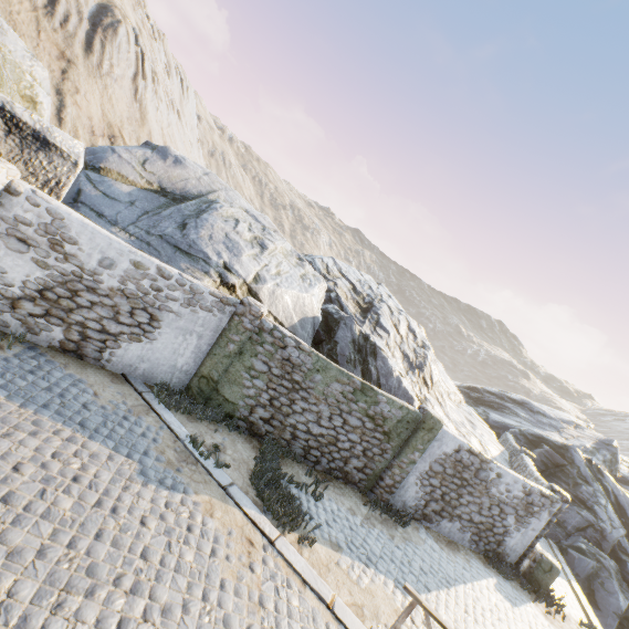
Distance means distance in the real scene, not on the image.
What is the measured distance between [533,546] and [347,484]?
7155 mm

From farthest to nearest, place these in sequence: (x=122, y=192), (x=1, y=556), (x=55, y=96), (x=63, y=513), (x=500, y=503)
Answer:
1. (x=55, y=96)
2. (x=500, y=503)
3. (x=122, y=192)
4. (x=63, y=513)
5. (x=1, y=556)

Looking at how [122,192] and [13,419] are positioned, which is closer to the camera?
[13,419]

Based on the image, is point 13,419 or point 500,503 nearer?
point 13,419

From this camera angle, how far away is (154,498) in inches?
246

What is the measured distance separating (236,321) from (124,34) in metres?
33.9

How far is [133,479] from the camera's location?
633 centimetres

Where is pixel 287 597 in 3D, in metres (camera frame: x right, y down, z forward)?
(-0.44, 4.79, 6.06)

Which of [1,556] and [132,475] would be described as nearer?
[1,556]

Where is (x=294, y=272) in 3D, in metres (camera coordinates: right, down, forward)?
(-0.74, -1.59, 13.35)

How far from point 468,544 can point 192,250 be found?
12.9 meters

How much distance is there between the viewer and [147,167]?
12649mm

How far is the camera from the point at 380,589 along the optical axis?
7565mm

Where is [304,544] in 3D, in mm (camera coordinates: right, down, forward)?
(-201, 4778, 7427)

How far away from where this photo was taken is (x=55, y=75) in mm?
23017

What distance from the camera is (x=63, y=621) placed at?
13.3 ft

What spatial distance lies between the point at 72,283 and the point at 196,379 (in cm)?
366

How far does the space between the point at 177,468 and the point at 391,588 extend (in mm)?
5346

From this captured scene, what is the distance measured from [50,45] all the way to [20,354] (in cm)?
2716

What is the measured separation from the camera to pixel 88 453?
625cm

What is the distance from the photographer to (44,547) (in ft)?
15.0

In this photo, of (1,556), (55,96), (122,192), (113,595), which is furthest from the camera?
(55,96)

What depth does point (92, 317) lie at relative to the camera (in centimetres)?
825
